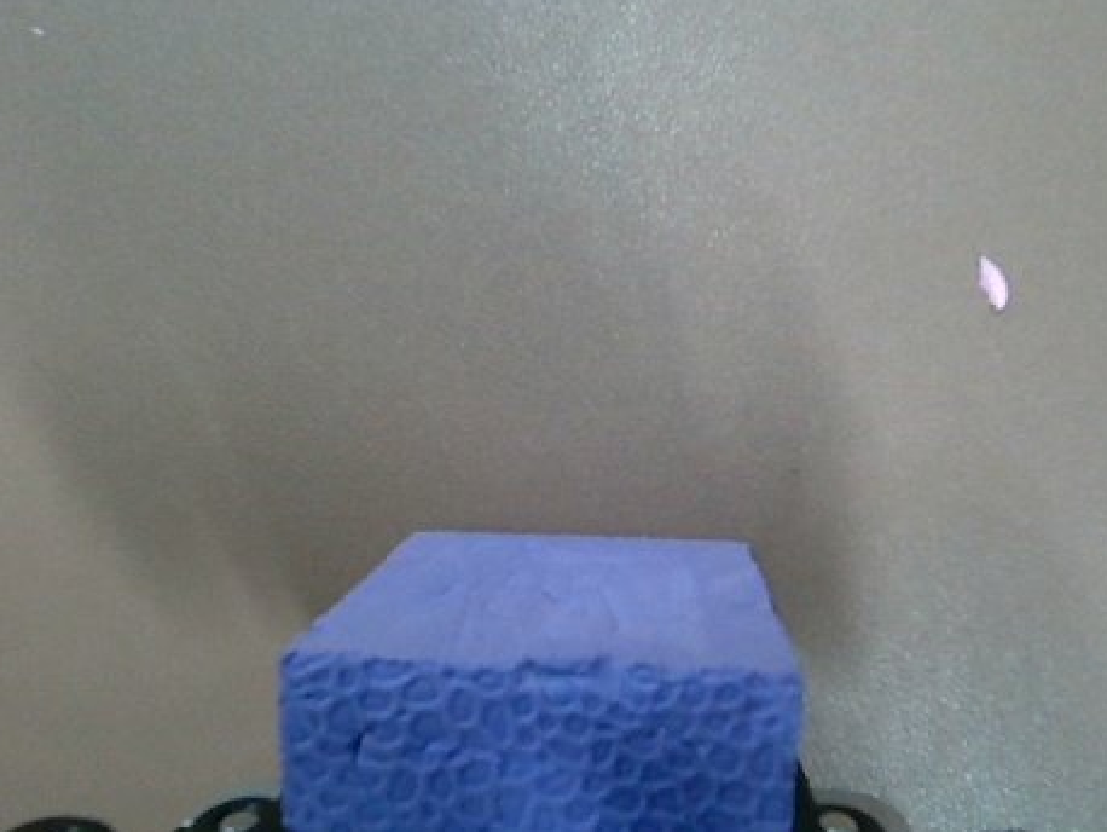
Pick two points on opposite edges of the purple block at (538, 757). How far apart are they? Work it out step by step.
Real size ≈ 5.8 cm
Opposite edges: (284, 757), (796, 757)
Apparent size = 796 − 284 = 512 px
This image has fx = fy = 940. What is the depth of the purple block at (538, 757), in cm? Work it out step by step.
Depth = focal length × real size ÷ apparent size = 940 × 5.8 ÷ 512 = 10.6 cm
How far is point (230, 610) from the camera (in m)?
0.17
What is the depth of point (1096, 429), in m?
0.16
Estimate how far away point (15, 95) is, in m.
0.17
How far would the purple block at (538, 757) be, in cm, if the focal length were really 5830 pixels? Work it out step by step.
Depth = focal length × real size ÷ apparent size = 5830 × 5.8 ÷ 512 = 66.0 cm
